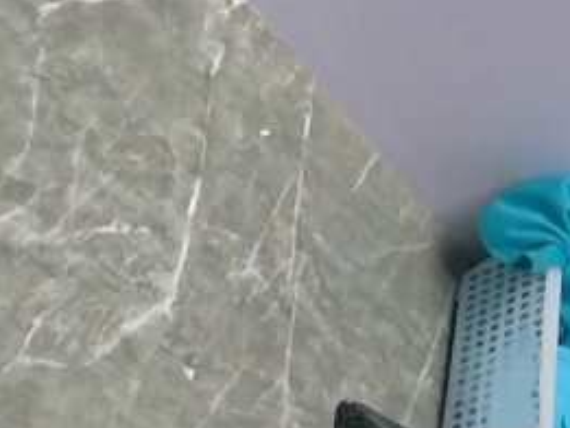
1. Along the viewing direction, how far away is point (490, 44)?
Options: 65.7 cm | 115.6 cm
65.7 cm
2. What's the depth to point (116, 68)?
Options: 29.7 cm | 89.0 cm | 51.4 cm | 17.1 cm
51.4 cm
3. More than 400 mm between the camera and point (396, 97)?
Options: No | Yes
Yes
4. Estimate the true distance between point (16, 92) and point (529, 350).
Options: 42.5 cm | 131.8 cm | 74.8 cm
42.5 cm
